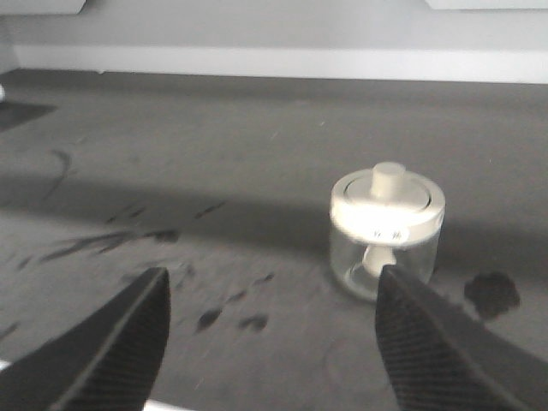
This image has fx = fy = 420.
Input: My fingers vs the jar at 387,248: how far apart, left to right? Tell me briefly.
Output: 8.1 cm to the right or so.
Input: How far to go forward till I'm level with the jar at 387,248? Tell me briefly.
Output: 16.2 cm more.
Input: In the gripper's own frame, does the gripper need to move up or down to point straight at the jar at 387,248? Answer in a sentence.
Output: The gripper should go down.
